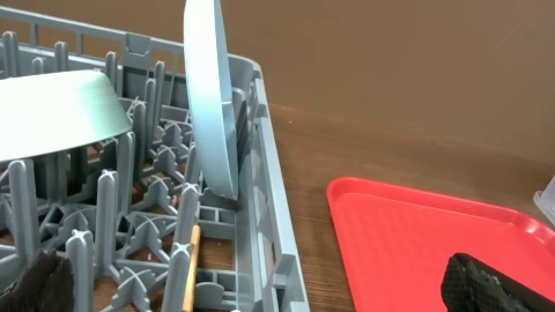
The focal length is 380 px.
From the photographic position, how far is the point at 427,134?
673 millimetres

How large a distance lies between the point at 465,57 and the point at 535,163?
0.263 metres

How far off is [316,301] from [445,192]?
297 millimetres

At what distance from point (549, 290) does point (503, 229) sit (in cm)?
8.8

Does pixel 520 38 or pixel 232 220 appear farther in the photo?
pixel 520 38

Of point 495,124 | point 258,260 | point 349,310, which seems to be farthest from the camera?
point 495,124

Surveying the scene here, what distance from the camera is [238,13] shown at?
54.5cm

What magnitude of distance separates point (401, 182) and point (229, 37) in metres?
0.326

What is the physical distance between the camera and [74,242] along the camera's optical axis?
183mm

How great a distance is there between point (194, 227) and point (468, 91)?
0.529 metres

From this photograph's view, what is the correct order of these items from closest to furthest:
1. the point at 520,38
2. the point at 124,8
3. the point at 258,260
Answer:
the point at 258,260
the point at 124,8
the point at 520,38

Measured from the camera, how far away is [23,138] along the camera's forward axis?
21.5cm

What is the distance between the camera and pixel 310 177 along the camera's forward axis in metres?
0.464

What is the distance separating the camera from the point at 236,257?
0.306 m

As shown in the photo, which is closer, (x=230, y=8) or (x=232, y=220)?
(x=232, y=220)

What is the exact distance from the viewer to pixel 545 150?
0.703 metres

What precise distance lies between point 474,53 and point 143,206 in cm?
54.6

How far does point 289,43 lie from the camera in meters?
0.573

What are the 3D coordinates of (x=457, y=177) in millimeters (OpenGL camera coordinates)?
(265, -31, -568)

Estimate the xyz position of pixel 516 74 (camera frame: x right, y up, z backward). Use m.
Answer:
(0.387, 0.133, -0.619)

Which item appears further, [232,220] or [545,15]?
[545,15]

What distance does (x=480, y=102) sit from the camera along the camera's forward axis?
2.110ft

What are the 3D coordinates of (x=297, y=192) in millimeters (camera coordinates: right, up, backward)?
(22, -41, -428)
